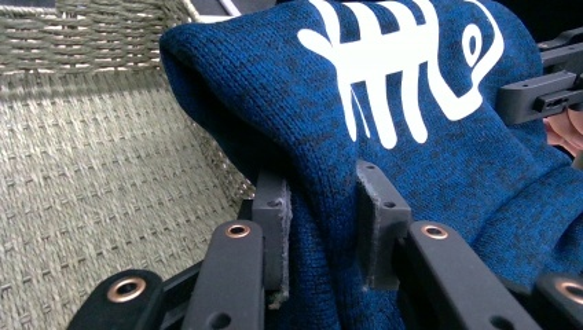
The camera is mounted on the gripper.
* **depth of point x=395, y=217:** 7.2cm.
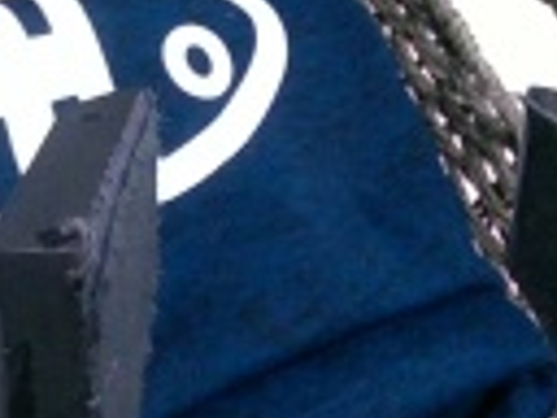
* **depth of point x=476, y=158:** 27.1cm.
